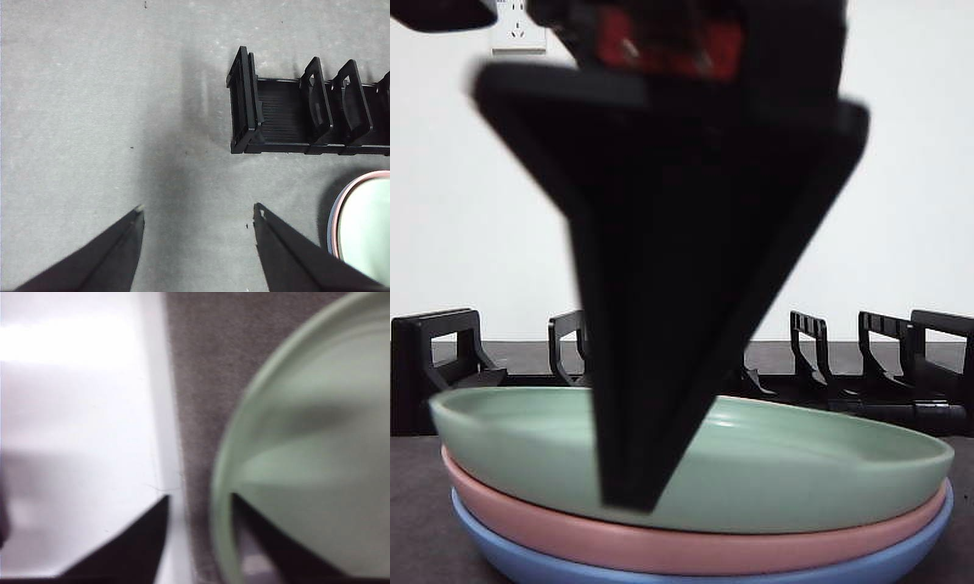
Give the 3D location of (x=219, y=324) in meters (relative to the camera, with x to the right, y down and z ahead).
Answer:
(0.012, -0.067, 0.163)

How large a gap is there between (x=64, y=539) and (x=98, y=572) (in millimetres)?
137

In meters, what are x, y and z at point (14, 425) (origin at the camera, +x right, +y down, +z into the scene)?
(-0.114, -0.007, 0.169)

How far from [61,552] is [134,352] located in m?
0.14

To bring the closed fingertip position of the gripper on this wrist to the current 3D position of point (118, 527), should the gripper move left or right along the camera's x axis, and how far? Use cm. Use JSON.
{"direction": "left", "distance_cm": 5.4}

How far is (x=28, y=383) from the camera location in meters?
0.17

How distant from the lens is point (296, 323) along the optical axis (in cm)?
16.1

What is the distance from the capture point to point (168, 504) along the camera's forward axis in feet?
0.37

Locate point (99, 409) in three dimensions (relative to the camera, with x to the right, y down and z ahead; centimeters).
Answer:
(-6.3, -1.7, 17.1)

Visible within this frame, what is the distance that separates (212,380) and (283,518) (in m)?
0.10

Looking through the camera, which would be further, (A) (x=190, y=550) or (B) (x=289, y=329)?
(A) (x=190, y=550)

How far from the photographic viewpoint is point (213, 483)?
0.18 metres

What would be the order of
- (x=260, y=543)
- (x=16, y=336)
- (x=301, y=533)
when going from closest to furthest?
(x=260, y=543), (x=16, y=336), (x=301, y=533)

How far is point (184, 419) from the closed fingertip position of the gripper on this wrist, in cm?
6.4

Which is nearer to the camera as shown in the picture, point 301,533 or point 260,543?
point 260,543

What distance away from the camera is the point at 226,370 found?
0.17 meters

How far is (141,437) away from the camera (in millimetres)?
176

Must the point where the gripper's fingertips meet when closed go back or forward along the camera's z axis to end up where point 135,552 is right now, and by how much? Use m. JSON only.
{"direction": "back", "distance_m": 0.047}

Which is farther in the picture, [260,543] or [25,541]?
[25,541]

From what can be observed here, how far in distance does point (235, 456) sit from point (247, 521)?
0.08 meters

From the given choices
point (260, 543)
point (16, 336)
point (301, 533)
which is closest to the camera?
point (260, 543)

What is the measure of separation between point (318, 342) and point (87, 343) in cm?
13.8

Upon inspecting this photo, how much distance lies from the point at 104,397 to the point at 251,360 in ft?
0.30

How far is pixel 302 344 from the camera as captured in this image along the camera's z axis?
16.7cm

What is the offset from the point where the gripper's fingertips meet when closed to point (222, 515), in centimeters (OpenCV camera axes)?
(1.3, 2.0, 5.1)

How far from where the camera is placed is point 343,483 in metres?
0.18

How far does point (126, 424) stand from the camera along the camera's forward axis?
17.4cm
